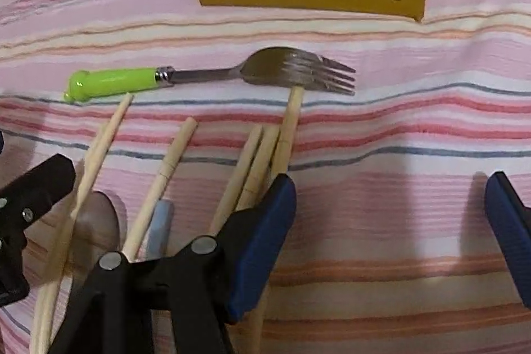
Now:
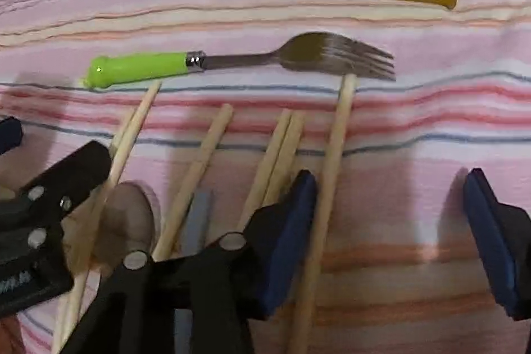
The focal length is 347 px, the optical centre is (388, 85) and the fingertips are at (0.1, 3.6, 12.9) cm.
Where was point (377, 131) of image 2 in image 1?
[335, 144]
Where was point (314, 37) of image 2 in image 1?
[275, 52]
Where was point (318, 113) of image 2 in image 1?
[275, 126]
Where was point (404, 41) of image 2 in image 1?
[368, 54]
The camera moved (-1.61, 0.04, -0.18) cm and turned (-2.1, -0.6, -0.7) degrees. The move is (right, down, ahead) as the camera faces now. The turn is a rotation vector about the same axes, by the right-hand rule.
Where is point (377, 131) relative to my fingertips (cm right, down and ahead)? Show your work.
Match in image 1: (335, 144)
Lens distortion: small
With the camera's turn undone = (335, 144) rotated by (2.1, 0.6, 0.7) degrees = (338, 130)
Parallax in x = 338 - 377 = -39 px
Pixels from centre = 338 - 388 = -50 px
Depth = (focal length * move right - pixels from centre * move ahead) / parallax = (347 * (-1.61) - (-50) * (-0.18)) / (-39) = (-558.67 - 9) / (-39) = -567.67 / (-39) = 14.6 cm
Right of the camera = (x - centre x) * depth / focal length = (377 - 388) * 14.6 / 347 = -0.5 cm
Down from the camera = (y - centre y) * depth / focal length = (131 - 85) * 14.6 / 347 = 1.9 cm
Offset = (right, down, depth) - fingertips = (-0.5, 1.9, 14.6) - (0.1, 3.6, 12.9) = (-0.6, -1.7, 1.7) cm
Between the fingers? no
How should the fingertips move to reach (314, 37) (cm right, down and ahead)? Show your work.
Match in image 1: (275, 52)
Lens distortion: too large to triangulate
Depth by eye: about 16.1 cm
Right of the camera = (x - centre x) * depth / focal length = (314 - 388) * 16.1 / 347 = -3.4 cm
Down from the camera = (y - centre y) * depth / focal length = (37 - 85) * 16.1 / 347 = -2.2 cm
Offset = (right, down, depth) - fingertips = (-3.4, -2.2, 16.1) - (0.1, 3.6, 12.9) = (-3.5, -5.8, 3.2) cm
Between the fingers? no
